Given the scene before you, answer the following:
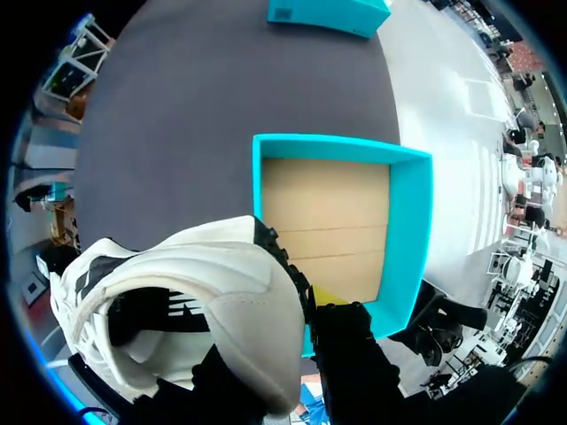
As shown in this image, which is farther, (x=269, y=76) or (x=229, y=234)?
(x=269, y=76)

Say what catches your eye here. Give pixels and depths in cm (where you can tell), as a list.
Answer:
- shoe (209, 288)
- open shoebox (412, 229): 32.2 cm

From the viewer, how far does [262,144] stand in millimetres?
239

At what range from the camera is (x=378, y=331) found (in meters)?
0.322

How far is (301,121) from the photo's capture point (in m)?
0.349

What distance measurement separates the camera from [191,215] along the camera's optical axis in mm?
343

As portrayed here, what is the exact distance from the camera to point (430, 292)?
84.8cm

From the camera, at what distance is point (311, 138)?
222 mm

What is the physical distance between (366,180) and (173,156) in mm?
420

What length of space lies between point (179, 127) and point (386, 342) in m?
2.336

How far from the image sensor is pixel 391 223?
39.5 cm

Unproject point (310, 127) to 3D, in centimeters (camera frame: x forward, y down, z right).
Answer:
(35.3, -18.7, 2.8)

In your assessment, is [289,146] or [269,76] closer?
[289,146]

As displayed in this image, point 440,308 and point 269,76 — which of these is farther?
point 440,308

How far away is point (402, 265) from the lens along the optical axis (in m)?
0.350

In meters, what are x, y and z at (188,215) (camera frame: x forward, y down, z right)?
(0.341, -0.004, -0.225)

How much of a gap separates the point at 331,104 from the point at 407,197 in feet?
0.840

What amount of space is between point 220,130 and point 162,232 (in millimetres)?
253
